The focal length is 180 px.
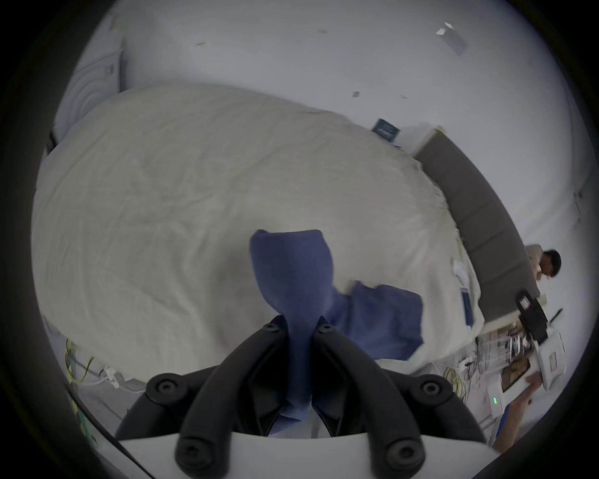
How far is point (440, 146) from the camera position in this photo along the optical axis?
0.761 meters

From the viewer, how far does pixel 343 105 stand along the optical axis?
84.3 cm

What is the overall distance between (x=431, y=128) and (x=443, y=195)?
0.604 m

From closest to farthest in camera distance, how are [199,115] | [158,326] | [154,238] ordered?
[158,326] → [154,238] → [199,115]

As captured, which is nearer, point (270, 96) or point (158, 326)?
point (158, 326)

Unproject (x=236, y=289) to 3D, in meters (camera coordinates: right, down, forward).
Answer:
(-0.096, 0.076, 0.252)

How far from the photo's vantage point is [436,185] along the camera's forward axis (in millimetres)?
754

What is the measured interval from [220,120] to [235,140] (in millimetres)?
142

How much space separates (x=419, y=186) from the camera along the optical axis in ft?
2.297

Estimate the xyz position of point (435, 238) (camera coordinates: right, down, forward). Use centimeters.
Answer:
(49.7, -0.7, 52.6)

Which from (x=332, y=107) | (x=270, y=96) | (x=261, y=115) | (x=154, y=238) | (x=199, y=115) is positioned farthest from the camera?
(x=332, y=107)

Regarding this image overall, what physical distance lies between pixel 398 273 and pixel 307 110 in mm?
849

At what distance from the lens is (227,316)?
0.228m

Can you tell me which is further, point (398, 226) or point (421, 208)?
point (421, 208)

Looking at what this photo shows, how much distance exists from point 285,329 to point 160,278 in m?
0.236

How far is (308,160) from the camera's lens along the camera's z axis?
0.475m

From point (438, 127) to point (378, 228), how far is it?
1083mm

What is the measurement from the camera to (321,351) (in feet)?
0.250

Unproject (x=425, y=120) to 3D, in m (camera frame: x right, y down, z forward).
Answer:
(0.855, -0.814, 0.818)

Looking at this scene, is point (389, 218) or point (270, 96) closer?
point (389, 218)

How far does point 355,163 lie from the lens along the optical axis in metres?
0.569

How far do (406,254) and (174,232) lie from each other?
54.3 cm

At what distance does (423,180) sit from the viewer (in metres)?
0.767
